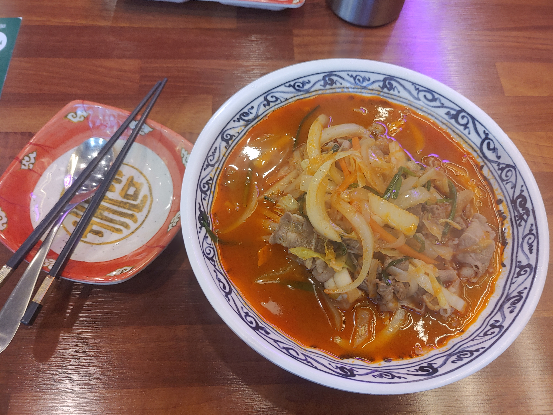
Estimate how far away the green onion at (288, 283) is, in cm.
28.1
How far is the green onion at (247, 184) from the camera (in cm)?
31.3
